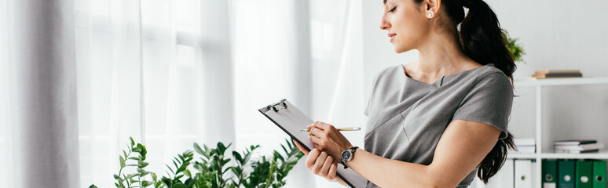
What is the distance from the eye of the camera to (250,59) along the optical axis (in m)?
2.41

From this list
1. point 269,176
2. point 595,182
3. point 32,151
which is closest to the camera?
point 32,151

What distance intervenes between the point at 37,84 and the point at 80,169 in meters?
0.28

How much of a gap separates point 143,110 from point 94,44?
0.28 m

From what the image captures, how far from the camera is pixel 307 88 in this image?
2.96 meters

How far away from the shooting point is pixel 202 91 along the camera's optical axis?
2.04 meters

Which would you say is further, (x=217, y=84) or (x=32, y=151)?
(x=217, y=84)

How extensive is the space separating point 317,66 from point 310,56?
7.0 inches

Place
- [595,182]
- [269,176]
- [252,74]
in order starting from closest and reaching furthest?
[269,176] < [252,74] < [595,182]

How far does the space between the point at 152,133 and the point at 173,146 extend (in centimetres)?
13

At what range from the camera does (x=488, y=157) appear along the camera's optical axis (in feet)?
4.32

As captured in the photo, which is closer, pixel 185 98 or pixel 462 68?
pixel 462 68

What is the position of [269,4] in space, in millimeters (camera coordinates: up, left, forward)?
(478, 186, 2586)

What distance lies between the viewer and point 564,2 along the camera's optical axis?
3229mm

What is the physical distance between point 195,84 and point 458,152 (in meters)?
1.22

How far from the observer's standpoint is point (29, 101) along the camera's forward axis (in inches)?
47.5

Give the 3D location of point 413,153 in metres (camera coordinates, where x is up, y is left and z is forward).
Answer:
(-0.15, -0.27, 1.21)

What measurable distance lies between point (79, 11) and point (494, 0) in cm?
281

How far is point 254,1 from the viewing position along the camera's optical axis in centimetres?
245

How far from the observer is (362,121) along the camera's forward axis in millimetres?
3408

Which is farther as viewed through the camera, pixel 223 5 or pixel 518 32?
pixel 518 32

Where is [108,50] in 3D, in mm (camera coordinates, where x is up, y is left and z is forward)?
(133, 597, 1484)

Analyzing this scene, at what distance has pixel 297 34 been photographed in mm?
2830
